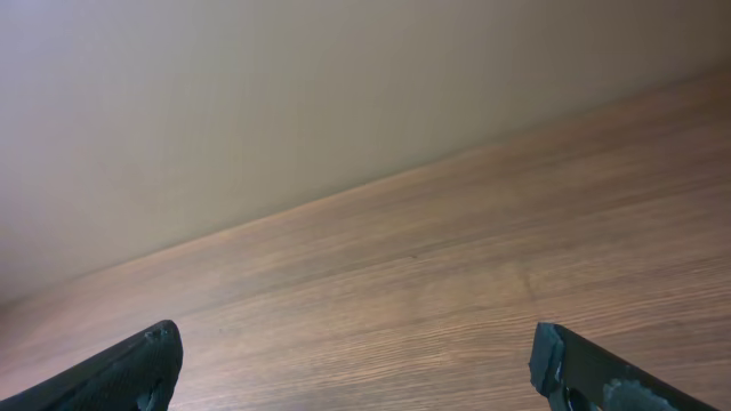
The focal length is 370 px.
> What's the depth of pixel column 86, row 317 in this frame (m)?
0.613
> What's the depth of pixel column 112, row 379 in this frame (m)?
0.068
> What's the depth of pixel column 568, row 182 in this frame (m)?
0.434
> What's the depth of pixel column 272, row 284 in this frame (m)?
0.486
